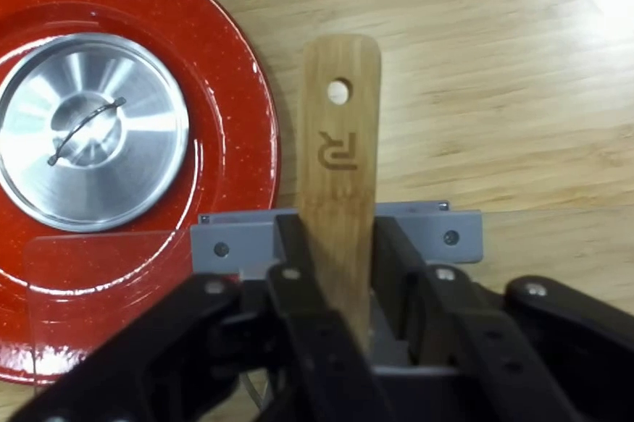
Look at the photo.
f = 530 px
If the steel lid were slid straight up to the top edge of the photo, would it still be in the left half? yes
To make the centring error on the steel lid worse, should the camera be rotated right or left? right
